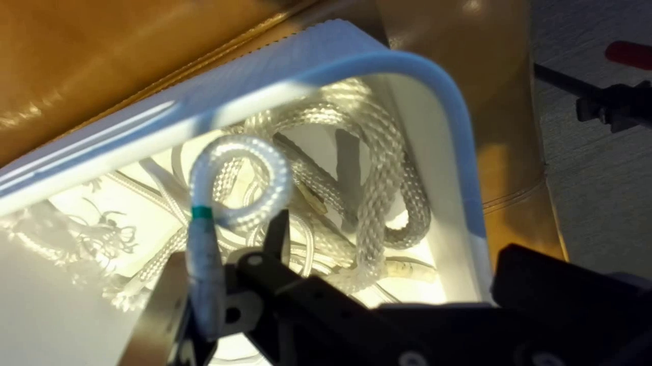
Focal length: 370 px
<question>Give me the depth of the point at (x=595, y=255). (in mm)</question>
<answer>about 1360 mm</answer>
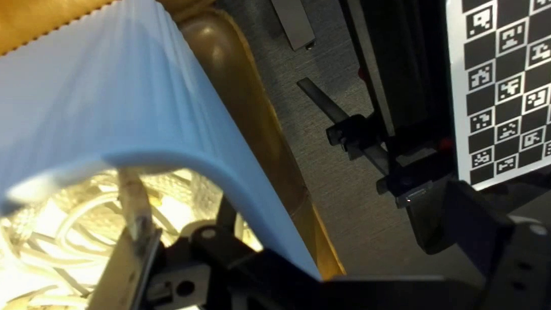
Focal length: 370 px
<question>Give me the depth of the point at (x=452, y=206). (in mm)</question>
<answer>about 154 mm</answer>
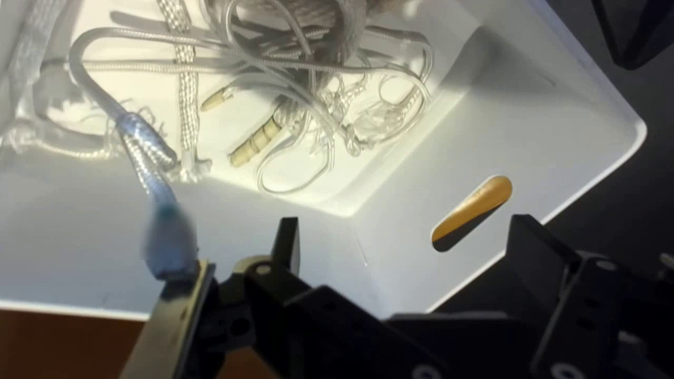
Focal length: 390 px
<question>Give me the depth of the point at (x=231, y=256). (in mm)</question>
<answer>about 369 mm</answer>
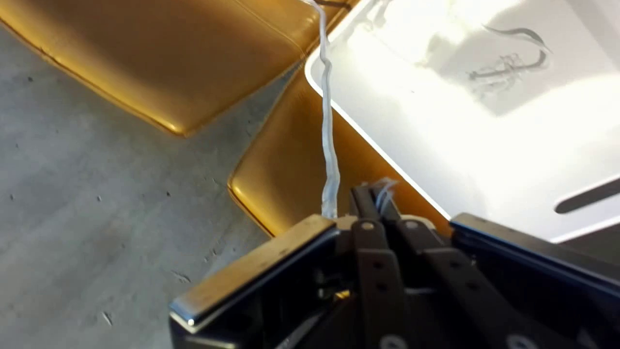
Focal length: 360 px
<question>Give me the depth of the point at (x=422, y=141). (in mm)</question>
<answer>about 568 mm</answer>
